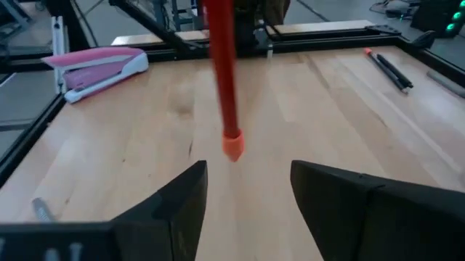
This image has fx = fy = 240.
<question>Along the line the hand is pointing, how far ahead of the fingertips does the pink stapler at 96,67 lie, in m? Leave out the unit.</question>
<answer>0.34</answer>
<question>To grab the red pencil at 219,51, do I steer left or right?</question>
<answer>left</answer>
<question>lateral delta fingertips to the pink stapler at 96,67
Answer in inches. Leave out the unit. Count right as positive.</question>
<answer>-10</answer>
